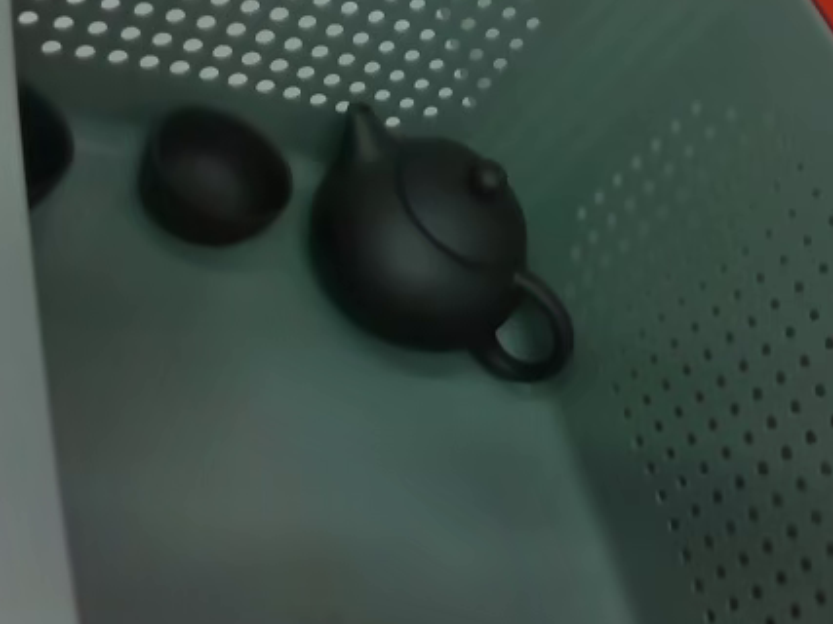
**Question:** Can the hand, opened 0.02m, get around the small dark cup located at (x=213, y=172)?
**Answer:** no

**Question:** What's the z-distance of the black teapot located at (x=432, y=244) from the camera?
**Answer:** roughly 0.382m

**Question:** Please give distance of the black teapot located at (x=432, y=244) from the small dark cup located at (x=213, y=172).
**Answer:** roughly 0.073m

